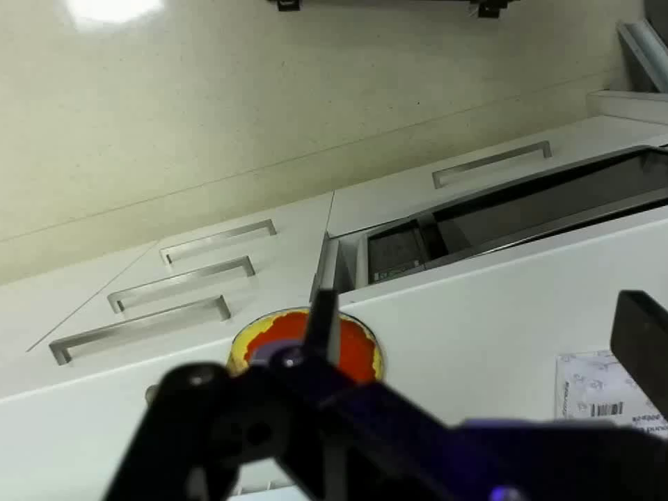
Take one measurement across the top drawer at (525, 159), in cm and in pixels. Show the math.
True span ≈ 74.6 cm
Opposite edges: (331, 214), (654, 123)
Span in pixels = √((654 - 331)² + (214 - 123)²) = 336 px
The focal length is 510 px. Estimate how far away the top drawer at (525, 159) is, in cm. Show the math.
Depth = focal length · true span / span in pixels = 510 · 74.6 / 336 = 113.2 cm
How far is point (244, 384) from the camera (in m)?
0.114
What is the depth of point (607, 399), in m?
0.541
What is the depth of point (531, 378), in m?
0.615
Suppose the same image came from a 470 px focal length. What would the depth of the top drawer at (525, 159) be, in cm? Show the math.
Depth = focal length · true span / span in pixels = 470 · 74.6 / 336 = 104.4 cm
